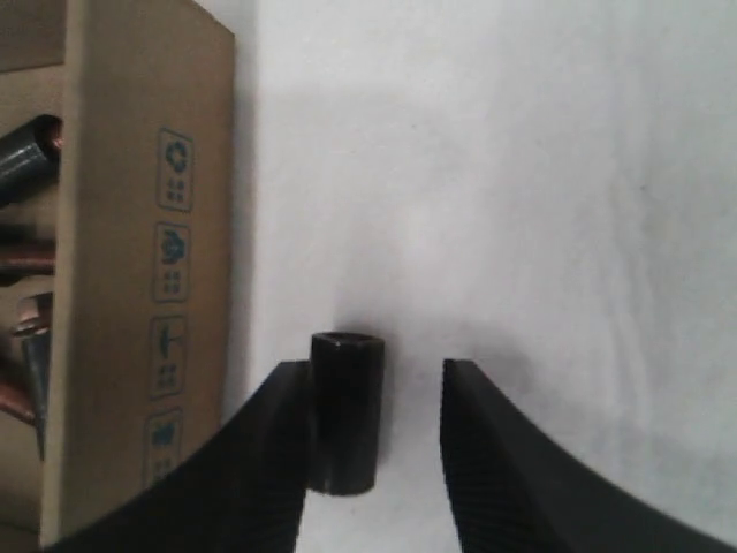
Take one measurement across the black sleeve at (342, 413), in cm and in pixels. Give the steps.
Actual span ≈ 1.5 cm
Edge pixels: (315, 413), (380, 414)
Span in the image = sqrt((380 - 315)^2 + (414 - 413)^2) = 65 px
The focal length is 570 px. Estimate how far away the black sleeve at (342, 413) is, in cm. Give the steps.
Depth = focal length * actual span / span in the image = 570 * 1.5 / 65 = 13.2 cm
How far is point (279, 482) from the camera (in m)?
0.089
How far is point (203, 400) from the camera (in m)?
0.143
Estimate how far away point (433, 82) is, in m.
0.140
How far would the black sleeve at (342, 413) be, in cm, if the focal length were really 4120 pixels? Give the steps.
Depth = focal length * actual span / span in the image = 4120 * 1.5 / 65 = 95.1 cm
